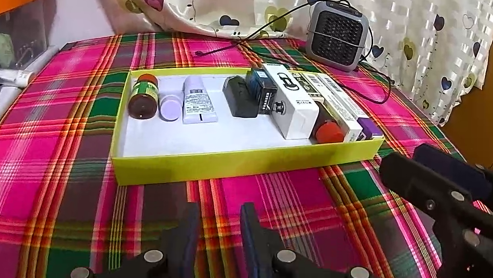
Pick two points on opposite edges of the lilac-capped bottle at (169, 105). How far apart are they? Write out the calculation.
Actual span: about 2.7 cm
Endpoints: (169, 95), (171, 121)
Apparent span = sqrt((171 - 169)^2 + (121 - 95)^2) = 26 px
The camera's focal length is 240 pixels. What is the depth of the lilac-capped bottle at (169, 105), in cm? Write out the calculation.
Depth = focal length * actual span / apparent span = 240 * 2.7 / 26 = 24.9 cm
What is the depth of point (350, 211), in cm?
19.5
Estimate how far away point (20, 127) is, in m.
0.233
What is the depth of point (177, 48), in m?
0.431
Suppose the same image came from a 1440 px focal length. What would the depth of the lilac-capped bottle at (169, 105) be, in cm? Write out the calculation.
Depth = focal length * actual span / apparent span = 1440 * 2.7 / 26 = 149.5 cm
